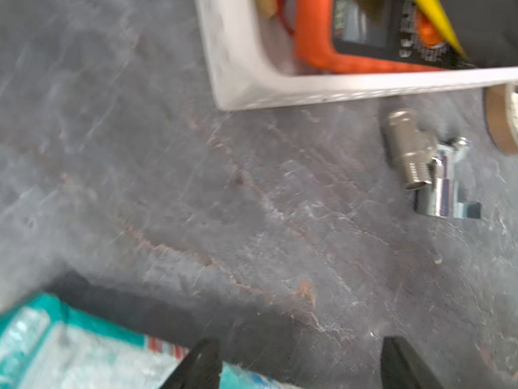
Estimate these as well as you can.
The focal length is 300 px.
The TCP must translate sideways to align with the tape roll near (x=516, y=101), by 22.5 cm to the right.
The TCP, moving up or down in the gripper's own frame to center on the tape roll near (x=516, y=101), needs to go 2.3 cm up.
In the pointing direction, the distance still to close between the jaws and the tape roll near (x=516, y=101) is 24.6 cm.
